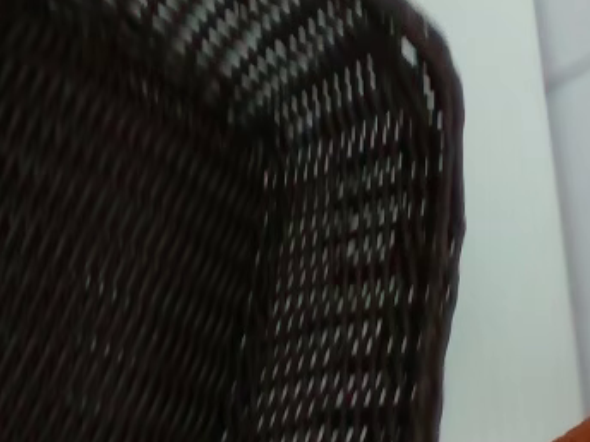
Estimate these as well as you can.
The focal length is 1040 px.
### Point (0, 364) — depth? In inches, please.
The depth is 13.4 in.

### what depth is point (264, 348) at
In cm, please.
Around 40.6 cm.

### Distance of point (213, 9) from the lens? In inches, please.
Around 15.7 in.

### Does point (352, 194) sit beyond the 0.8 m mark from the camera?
no

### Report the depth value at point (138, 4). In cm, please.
The depth is 39.9 cm.

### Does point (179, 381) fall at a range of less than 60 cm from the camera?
yes

